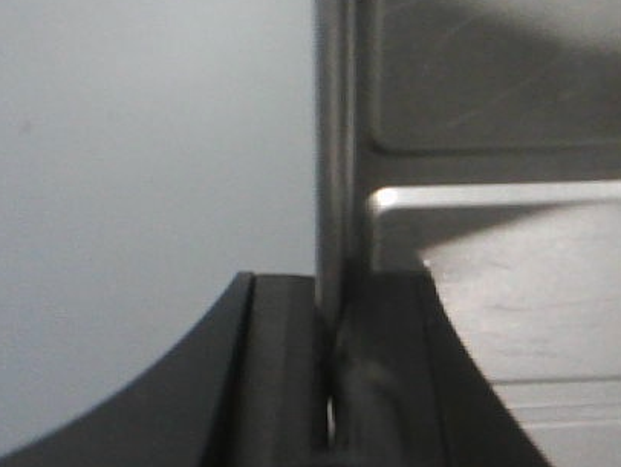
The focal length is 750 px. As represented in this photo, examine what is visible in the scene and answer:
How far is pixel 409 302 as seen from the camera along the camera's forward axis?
0.352 ft

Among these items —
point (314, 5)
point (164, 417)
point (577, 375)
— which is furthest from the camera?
point (577, 375)

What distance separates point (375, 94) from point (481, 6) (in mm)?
20

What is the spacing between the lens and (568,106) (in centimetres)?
11.7

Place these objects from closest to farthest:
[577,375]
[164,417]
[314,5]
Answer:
1. [164,417]
2. [314,5]
3. [577,375]

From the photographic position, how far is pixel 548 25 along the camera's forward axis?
11.0cm

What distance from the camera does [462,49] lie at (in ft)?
0.360

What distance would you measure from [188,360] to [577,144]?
7.2 centimetres

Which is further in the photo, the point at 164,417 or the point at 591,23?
the point at 591,23

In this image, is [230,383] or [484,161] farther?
[484,161]

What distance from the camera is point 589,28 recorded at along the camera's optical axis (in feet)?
0.363

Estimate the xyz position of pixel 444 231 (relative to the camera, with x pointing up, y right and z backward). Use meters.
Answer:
(0.000, 0.023, -0.128)

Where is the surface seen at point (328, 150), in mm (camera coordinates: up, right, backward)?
(13, 3, -115)

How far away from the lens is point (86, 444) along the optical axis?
7.1 centimetres

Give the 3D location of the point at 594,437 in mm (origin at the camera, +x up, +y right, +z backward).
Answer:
(-42, 59, -161)

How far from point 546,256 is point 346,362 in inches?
1.94

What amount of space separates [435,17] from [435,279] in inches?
1.85

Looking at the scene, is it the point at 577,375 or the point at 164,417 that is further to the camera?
the point at 577,375

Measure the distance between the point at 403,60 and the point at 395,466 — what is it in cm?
5.9

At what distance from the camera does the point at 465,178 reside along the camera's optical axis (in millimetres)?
125

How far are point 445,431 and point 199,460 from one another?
0.026 meters

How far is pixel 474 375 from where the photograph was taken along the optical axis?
92 millimetres

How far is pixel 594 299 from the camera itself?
141 mm
